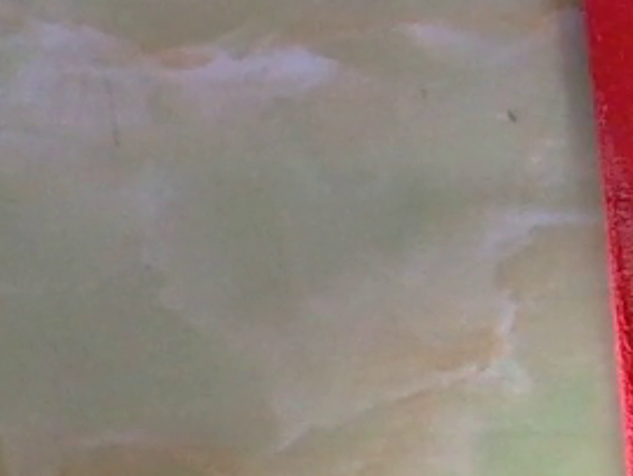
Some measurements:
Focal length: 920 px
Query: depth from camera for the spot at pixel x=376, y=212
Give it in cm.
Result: 10.1 cm.
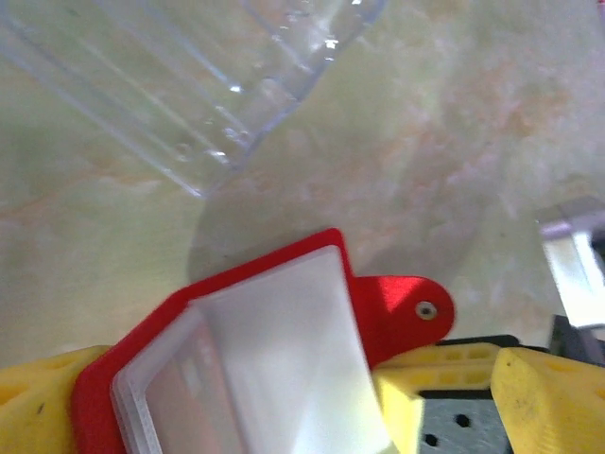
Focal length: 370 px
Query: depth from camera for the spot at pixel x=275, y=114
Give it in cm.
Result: 18.4 cm.
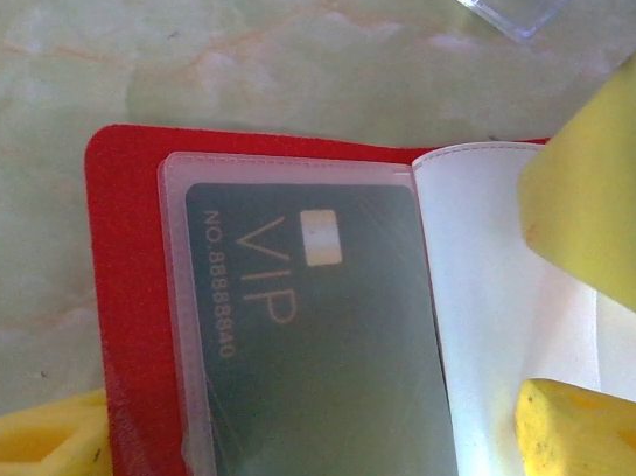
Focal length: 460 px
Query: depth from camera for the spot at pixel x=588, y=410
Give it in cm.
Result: 7.3 cm.
